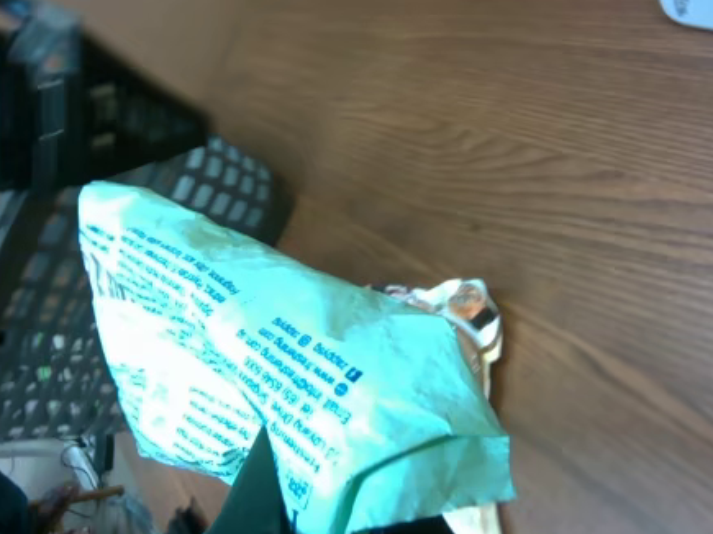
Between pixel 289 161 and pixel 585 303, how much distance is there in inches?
15.62

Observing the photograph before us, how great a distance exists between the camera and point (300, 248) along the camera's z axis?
1.929 ft

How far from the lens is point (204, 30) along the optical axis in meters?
0.865

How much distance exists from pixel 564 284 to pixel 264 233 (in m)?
0.331

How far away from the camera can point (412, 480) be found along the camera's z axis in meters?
0.068

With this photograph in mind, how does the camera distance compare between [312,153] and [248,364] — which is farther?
[312,153]

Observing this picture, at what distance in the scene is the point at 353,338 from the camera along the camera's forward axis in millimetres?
81

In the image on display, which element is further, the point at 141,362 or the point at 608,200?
the point at 608,200

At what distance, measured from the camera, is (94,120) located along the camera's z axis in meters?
0.227

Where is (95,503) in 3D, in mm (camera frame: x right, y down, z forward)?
(-1187, 1078, 2408)

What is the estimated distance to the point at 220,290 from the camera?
0.095 metres

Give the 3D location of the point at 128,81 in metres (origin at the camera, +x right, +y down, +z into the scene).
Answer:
(-0.103, -0.084, 0.236)

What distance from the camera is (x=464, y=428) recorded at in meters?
0.074

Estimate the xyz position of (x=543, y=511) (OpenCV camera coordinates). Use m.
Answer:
(0.123, 0.161, 0.354)

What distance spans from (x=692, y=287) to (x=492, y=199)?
0.532ft

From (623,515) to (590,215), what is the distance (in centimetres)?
19.7

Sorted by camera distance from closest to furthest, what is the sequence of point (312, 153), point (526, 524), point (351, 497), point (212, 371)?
point (351, 497), point (212, 371), point (526, 524), point (312, 153)

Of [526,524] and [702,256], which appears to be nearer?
[702,256]

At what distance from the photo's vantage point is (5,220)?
407 millimetres

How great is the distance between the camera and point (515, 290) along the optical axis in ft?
1.336

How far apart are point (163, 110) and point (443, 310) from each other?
0.253 metres

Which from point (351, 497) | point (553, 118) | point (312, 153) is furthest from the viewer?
point (312, 153)

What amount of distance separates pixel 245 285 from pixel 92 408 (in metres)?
0.531
